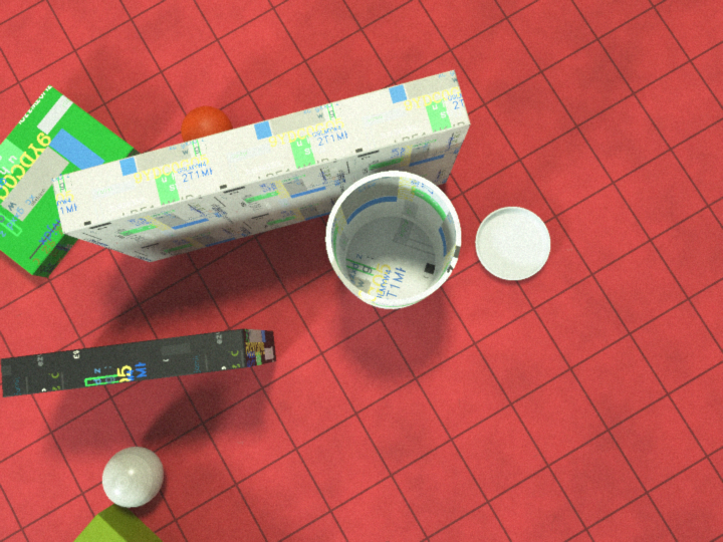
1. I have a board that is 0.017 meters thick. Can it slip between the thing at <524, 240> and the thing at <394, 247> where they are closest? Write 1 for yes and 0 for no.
1
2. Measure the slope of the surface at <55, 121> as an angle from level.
About 0°.
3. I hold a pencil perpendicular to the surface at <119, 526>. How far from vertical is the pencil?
About 89°.
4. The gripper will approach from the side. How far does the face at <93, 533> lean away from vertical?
About 90°.
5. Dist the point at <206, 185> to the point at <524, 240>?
About 0.256 meters.
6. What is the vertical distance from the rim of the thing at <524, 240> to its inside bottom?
About 0.007 meters.
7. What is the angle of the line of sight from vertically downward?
About 6°.
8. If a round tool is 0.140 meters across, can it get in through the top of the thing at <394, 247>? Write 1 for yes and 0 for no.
0
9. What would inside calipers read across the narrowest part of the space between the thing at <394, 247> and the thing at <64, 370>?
About 0.066 meters.
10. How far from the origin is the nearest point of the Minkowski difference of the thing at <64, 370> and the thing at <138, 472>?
About 0.049 meters.
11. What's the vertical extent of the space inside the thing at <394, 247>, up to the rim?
About 0.116 meters.
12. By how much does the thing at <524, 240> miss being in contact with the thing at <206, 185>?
About 0.042 meters.
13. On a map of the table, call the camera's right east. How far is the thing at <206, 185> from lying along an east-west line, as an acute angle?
About 15°.
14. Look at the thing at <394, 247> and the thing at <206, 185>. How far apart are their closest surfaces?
About 0.008 meters.
